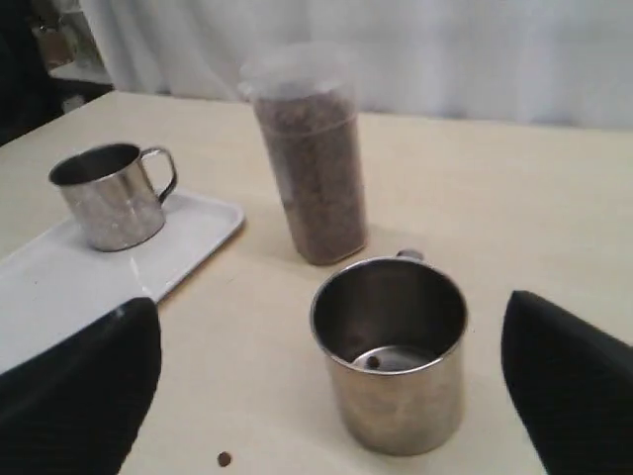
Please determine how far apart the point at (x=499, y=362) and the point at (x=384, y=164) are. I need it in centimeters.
29.8
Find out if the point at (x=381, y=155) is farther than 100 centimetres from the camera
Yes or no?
no
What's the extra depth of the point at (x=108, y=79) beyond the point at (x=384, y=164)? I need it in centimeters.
47.2
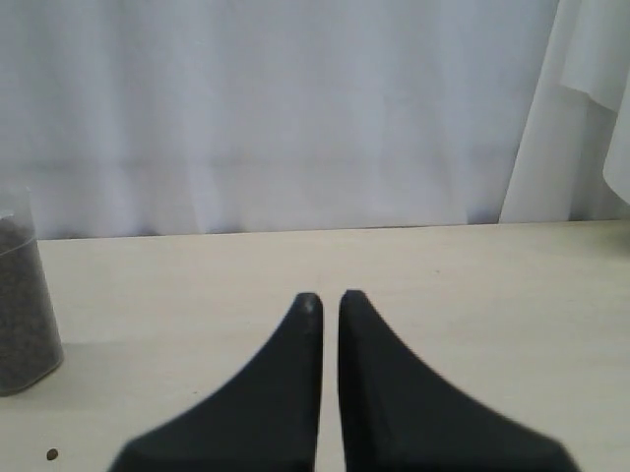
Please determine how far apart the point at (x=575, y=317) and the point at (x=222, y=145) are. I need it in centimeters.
48.3
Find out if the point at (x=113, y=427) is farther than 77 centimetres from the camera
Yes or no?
no
